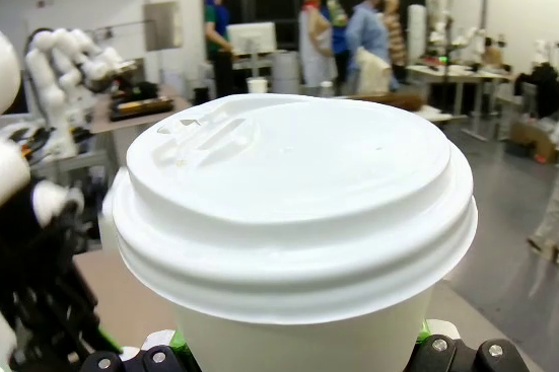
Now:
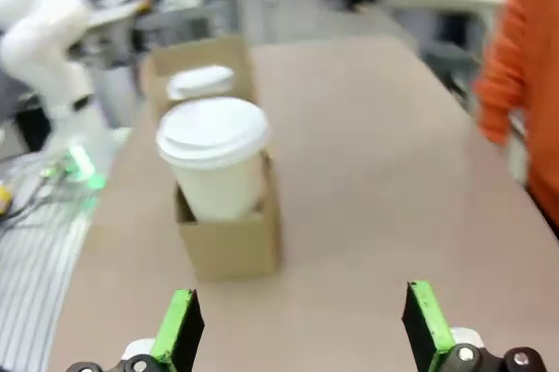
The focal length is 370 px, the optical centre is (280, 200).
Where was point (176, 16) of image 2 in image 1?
[56, 167]
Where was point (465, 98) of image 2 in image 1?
hidden
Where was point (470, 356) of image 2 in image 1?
on the gripper
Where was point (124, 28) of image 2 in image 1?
hidden
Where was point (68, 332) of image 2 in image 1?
out of view
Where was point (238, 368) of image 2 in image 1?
out of view
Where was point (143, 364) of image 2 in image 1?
on the gripper
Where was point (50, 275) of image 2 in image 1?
out of view
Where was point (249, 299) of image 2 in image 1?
out of view
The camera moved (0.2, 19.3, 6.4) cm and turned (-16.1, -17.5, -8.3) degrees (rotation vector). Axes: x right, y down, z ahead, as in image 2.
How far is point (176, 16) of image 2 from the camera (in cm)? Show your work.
Same point in image 1: (56, 167)
Lens distortion: too large to triangulate
Estimated depth ≈ 186.8 cm
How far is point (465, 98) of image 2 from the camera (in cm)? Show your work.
Same point in image 1: hidden, so can't triangulate
Estimated depth ≈ 218.7 cm
